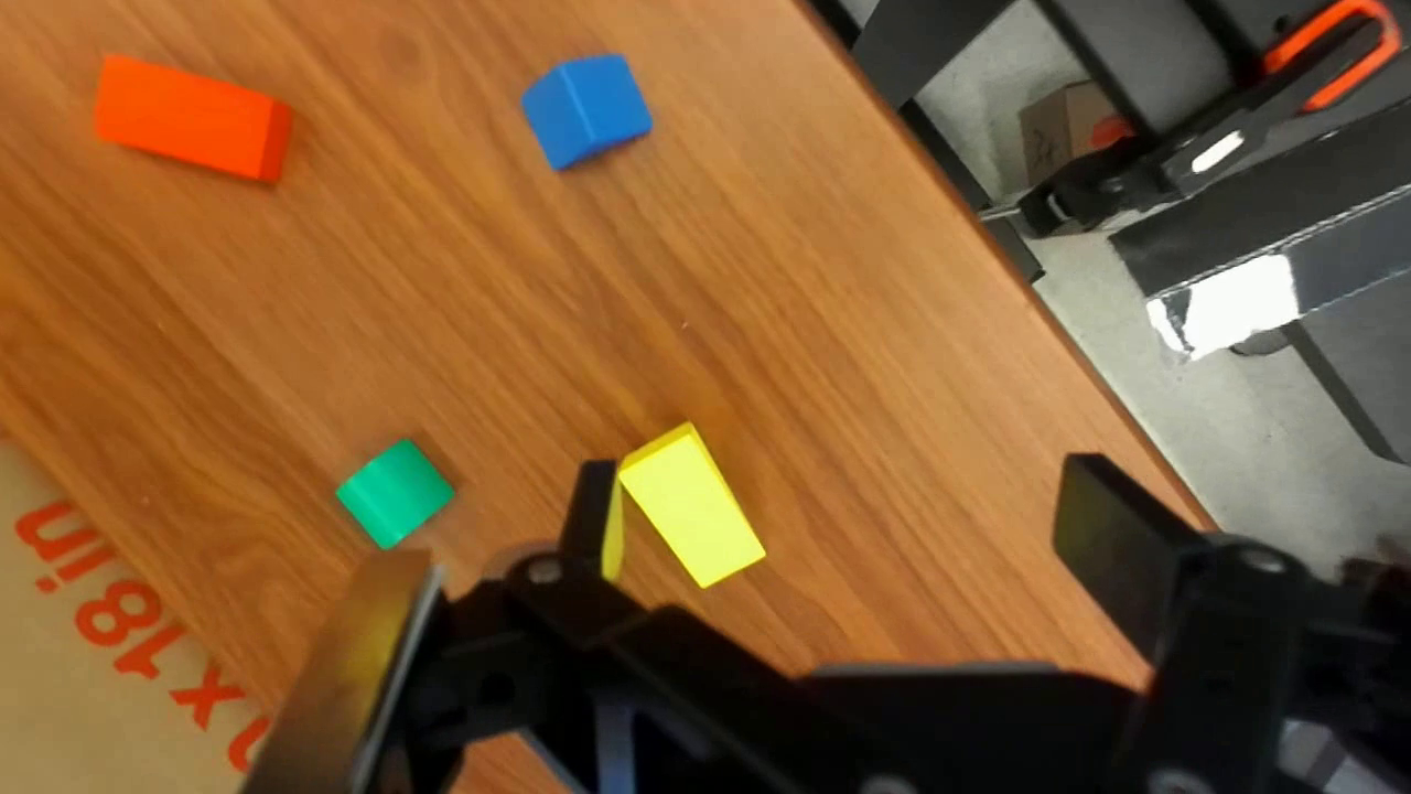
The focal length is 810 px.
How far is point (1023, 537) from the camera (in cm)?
31.5
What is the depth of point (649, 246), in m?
0.300
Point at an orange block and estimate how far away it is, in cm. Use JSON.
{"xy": [190, 119], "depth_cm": 28.1}
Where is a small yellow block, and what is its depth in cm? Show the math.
Location: (692, 504)
Edges: (649, 441), (729, 576)
Apparent span = sqrt((729 - 649)^2 + (576 - 441)^2) = 157 px
Physical span: about 6.0 cm
Depth = focal length * physical span / apparent span = 810 * 6.0 / 157 = 31.0 cm
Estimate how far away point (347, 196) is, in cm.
30.1
